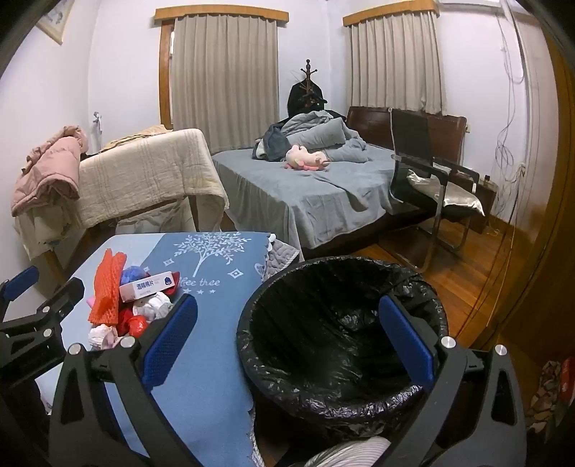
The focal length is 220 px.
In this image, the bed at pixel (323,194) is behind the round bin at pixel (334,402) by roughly 0.9 metres.
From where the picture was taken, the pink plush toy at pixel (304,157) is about 1.3 metres away.
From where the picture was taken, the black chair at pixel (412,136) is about 1.2 metres away.
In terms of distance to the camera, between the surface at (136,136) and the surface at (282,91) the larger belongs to the surface at (282,91).
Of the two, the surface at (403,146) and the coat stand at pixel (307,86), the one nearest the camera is the surface at (403,146).
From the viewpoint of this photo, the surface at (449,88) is 1.5 metres away.
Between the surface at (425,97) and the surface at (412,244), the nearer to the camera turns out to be the surface at (412,244).
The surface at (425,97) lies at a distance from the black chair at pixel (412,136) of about 1.3 metres.
